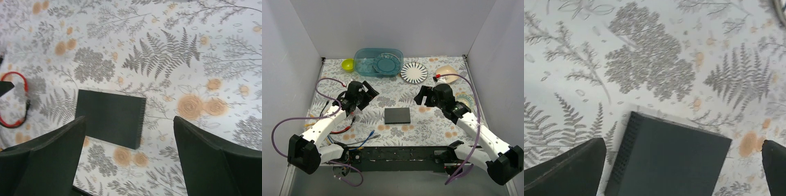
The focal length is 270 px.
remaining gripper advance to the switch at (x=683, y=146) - 4 inches
